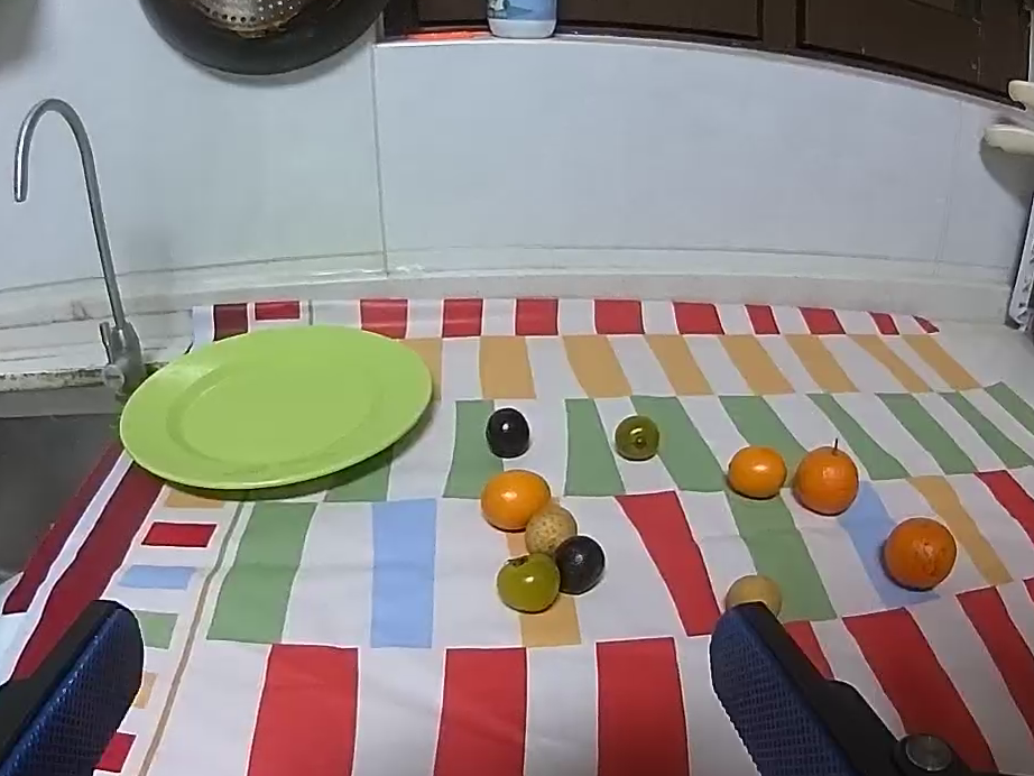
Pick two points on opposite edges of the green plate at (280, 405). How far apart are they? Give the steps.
Actual size ≈ 21.6 cm
Opposite edges: (124, 446), (427, 370)
Size in pixels = √((427 - 124)² + (446 - 370)²) = 312 px
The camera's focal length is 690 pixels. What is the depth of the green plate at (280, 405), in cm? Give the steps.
Distance = focal length × actual size / size in pixels = 690 × 21.6 / 312 = 47.8 cm
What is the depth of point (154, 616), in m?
0.314
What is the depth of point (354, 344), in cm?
53.6
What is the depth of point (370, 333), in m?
0.544
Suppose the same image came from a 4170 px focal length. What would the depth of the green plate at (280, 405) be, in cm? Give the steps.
Distance = focal length × actual size / size in pixels = 4170 × 21.6 / 312 = 288.7 cm
